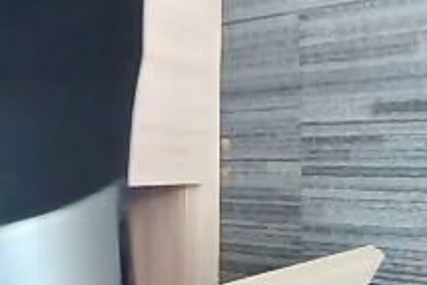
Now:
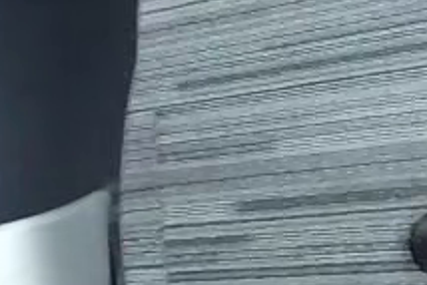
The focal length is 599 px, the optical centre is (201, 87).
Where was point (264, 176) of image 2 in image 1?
[401, 78]
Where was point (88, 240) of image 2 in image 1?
on the gripper
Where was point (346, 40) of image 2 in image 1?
out of view
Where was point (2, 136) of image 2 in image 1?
on the gripper
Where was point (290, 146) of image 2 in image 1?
out of view
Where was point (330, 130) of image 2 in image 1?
out of view
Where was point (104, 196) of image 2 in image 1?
on the gripper
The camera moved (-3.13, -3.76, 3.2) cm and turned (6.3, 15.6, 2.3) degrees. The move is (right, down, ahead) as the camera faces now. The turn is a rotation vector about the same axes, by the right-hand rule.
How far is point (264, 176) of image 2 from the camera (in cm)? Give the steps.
Same point in image 1: (401, 78)
Lens distortion: small
With the camera's turn undone = (401, 78) rotated by (-6.3, -15.6, -2.3) degrees = (232, 139)
Parallax in y = 139 - 176 = -37 px
Pixels from centre = 139 - 87 = 52 px
Depth = (focal length * move down - pixels from centre * move ahead) / parallax = (599 * (-3.76) - 52 * 3.2) / (-37) = (-2252.24 - 166.4) / (-37) = -2418.64 / (-37) = 65.4 cm
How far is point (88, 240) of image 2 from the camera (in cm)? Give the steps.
Same point in image 1: it moves with the camera, so can't triangulate
Depth: about 6.5 cm
